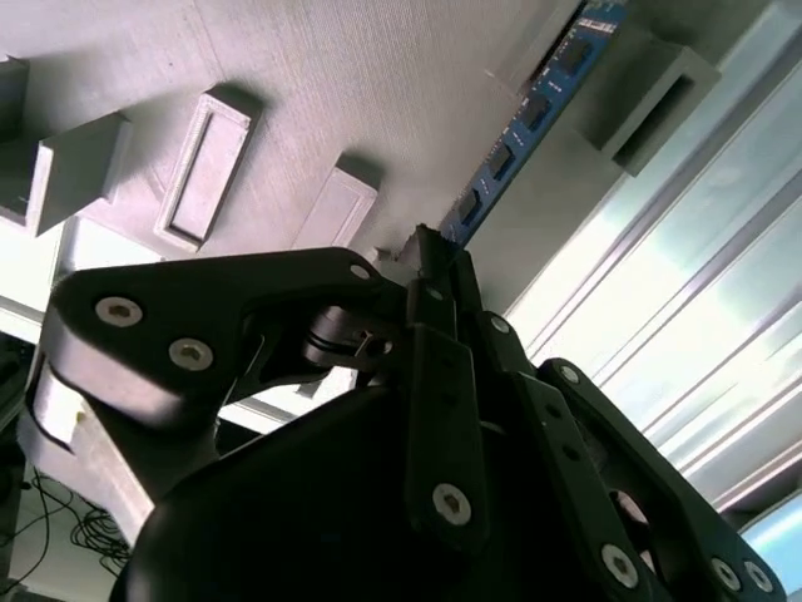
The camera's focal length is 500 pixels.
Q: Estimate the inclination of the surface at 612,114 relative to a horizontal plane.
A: about 86 degrees
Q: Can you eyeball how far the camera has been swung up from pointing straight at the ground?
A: about 32 degrees
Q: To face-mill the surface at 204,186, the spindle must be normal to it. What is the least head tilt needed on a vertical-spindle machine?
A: about 2 degrees
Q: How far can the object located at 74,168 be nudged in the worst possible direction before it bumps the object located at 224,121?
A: about 0.8 inches
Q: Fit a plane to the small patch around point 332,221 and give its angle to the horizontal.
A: about 11 degrees
